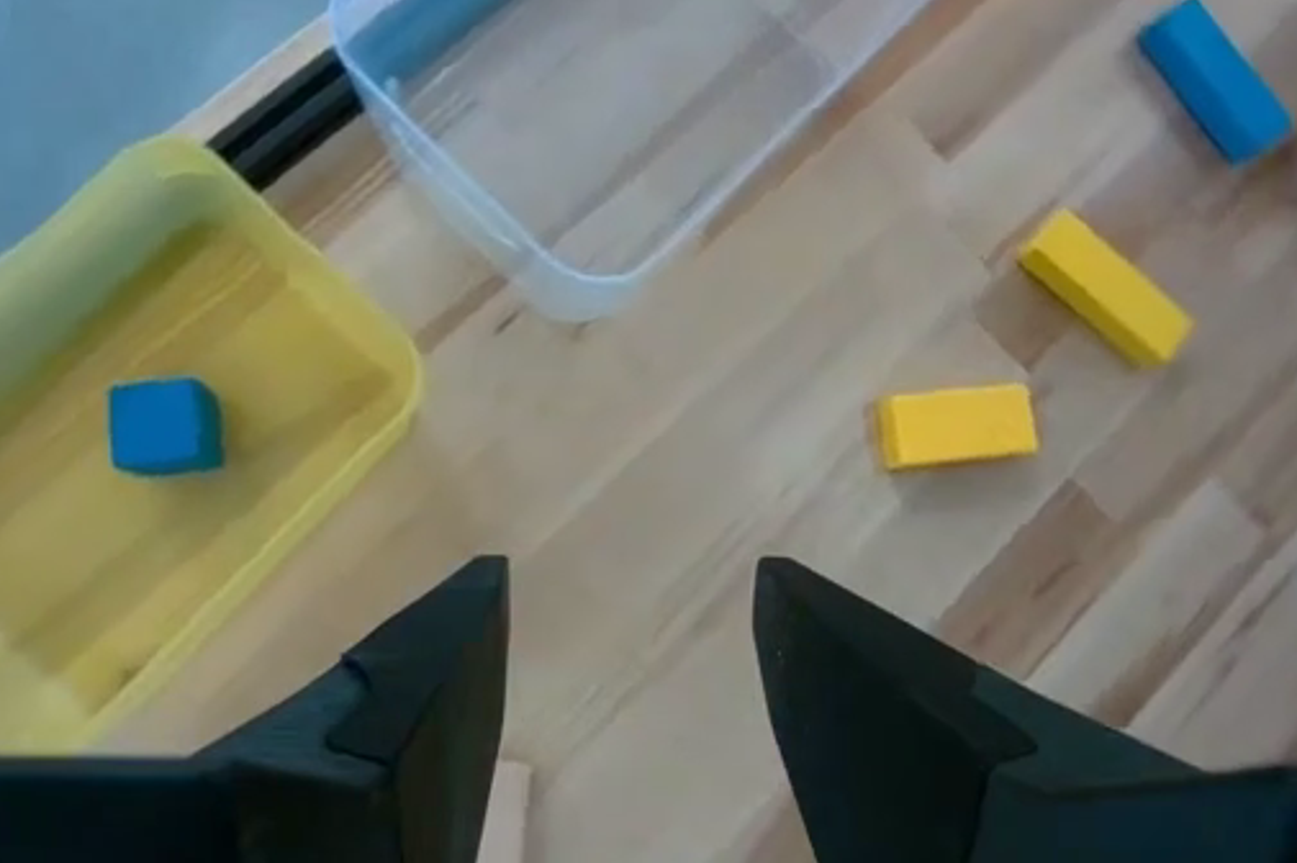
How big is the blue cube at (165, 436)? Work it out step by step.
Physical size ≈ 3.2 cm
Edges: (162, 381), (168, 473)
Size in the image = √((168 − 162)² + (473 − 381)²) = 92 px
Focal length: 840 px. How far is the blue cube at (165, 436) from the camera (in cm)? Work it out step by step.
Depth = focal length × physical size / size in the image = 840 × 3.2 / 92 = 29.2 cm
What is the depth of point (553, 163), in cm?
34.9
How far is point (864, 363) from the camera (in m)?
0.351
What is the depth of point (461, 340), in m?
0.336
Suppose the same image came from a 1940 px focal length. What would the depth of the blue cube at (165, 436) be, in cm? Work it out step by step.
Depth = focal length × physical size / size in the image = 1940 × 3.2 / 92 = 67.5 cm
